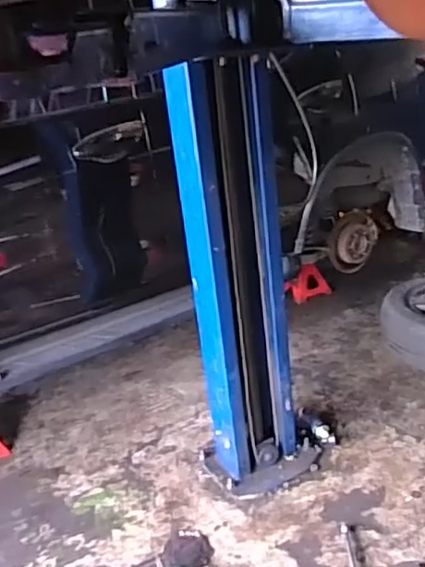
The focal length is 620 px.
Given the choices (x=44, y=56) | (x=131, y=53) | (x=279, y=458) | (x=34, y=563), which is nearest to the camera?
(x=44, y=56)

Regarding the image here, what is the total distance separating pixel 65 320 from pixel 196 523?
103.3 centimetres

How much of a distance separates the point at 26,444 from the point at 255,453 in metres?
1.05

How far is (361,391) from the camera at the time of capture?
2.60m

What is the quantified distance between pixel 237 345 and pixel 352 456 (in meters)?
0.68

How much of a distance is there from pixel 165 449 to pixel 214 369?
1.889 feet

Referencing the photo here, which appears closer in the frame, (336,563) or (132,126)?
(336,563)

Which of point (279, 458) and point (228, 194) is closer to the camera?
point (228, 194)

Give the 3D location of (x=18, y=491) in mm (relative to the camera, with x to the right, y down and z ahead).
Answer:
(-747, 816, 2480)

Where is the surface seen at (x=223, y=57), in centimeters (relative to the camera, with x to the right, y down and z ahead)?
(3.8, -63.1, 177.5)

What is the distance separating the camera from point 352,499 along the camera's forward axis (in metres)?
2.12

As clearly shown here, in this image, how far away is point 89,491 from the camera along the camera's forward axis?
2383 mm

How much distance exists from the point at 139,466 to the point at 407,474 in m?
1.05

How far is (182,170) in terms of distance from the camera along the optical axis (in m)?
1.94

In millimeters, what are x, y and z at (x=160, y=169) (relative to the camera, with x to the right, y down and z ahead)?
(-222, -506, 2849)

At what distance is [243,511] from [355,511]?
0.39m

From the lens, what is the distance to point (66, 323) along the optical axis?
266.2 cm

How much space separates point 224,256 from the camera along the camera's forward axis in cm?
203.2

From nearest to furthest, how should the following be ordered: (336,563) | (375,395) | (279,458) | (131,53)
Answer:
(131,53)
(336,563)
(279,458)
(375,395)

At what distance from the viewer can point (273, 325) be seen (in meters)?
2.20

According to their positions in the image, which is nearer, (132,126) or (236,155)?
(236,155)

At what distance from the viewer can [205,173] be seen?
1899mm

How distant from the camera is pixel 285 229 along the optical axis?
2877mm
